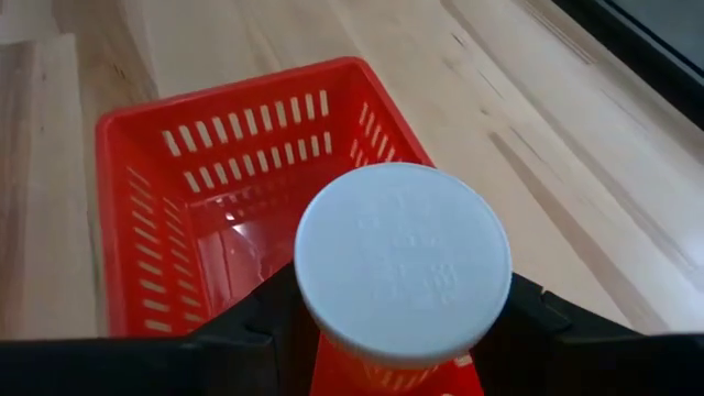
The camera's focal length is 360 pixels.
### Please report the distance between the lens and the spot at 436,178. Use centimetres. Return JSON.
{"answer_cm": 8.2}

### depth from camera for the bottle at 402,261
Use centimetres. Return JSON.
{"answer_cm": 7.0}

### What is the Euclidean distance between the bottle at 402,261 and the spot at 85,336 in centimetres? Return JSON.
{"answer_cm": 15.3}

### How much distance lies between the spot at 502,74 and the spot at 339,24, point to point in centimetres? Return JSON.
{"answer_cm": 12.4}

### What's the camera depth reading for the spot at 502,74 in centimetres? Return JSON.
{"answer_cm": 24.9}

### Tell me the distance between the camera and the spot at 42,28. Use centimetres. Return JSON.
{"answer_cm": 24.5}

